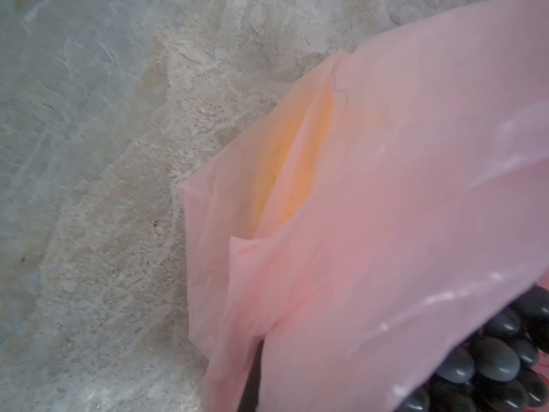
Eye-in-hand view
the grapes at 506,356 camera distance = 11.3 centimetres
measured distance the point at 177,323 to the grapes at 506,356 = 16.6 centimetres
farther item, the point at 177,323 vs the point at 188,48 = the point at 188,48
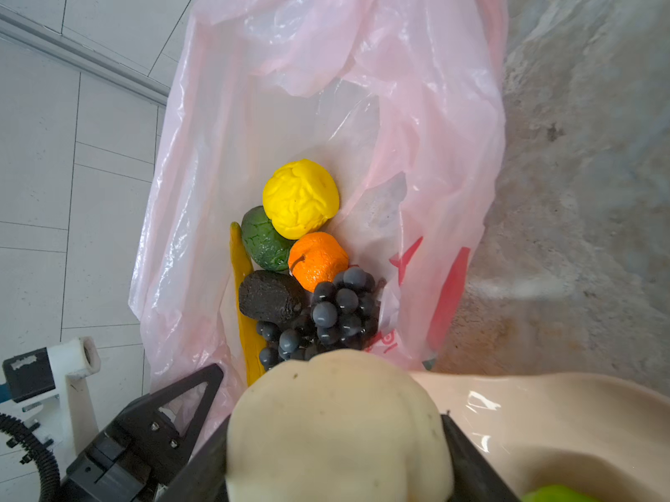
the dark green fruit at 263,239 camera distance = 29.2 centimetres
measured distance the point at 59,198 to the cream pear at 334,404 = 68.4 centimetres
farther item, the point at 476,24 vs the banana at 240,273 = the banana at 240,273
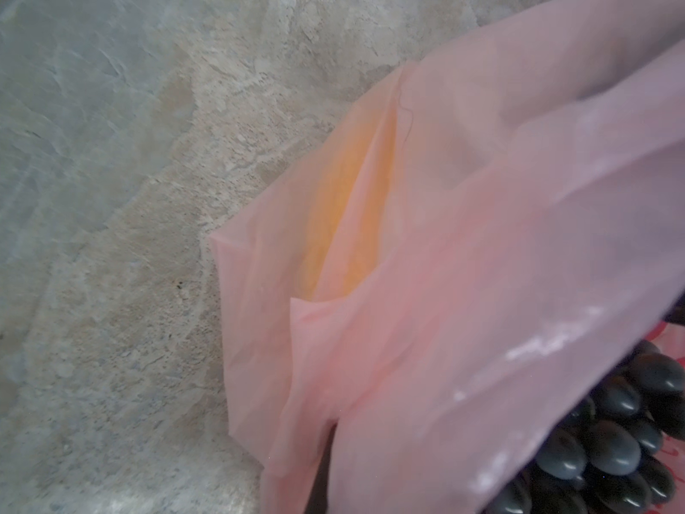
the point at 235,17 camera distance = 13.8 centimetres
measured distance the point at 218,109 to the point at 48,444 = 13.3 centimetres
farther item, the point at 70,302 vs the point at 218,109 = the point at 218,109
